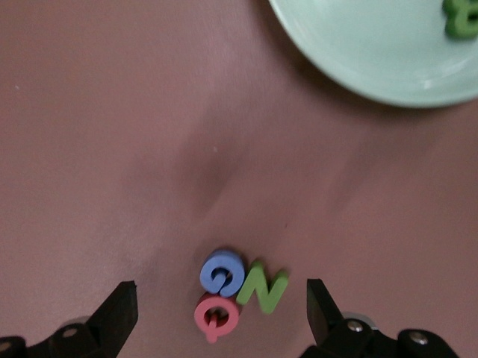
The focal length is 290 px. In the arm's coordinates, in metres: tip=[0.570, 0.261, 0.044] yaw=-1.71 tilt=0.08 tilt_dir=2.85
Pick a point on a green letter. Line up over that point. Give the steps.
Green letter: at (459, 18)
Where the gripper would land: (225, 254)
Error right in the picture ≈ 0.144 m
Error up in the picture ≈ 0.150 m
Picture right, in the arm's axes = (cos(yaw), sin(yaw)) = (cos(-1.71), sin(-1.71)) = (-0.139, -0.990)
Picture up, in the arm's axes = (-sin(yaw), cos(yaw)) = (0.990, -0.139)
Move = error right * picture right + error up * picture up = 0.144 * (-0.139, -0.990) + 0.150 * (0.990, -0.139) = (0.128, -0.163) m
Target = tip + move = (0.570, 0.261) + (0.128, -0.163) = (0.698, 0.098) m
Length of the move = sqrt(0.128^2 + (-0.163)^2) = 0.207 m
Lined up before moving (within 0.02 m)? 0.207 >= 0.02, so no
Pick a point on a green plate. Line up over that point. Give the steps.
Green plate: at (358, 52)
Where the gripper would land: (225, 254)
Error right in the picture ≈ 0.085 m
Error up in the picture ≈ 0.132 m
Picture right, in the arm's axes = (cos(yaw), sin(yaw)) = (cos(-1.71), sin(-1.71)) = (-0.139, -0.990)
Picture up, in the arm's axes = (-sin(yaw), cos(yaw)) = (0.990, -0.139)
Move = error right * picture right + error up * picture up = 0.085 * (-0.139, -0.990) + 0.132 * (0.990, -0.139) = (0.119, -0.102) m
Target = tip + move = (0.570, 0.261) + (0.119, -0.102) = (0.689, 0.159) m
Length of the move = sqrt(0.119^2 + (-0.102)^2) = 0.157 m
Lined up before moving (within 0.02 m)? 0.157 >= 0.02, so no
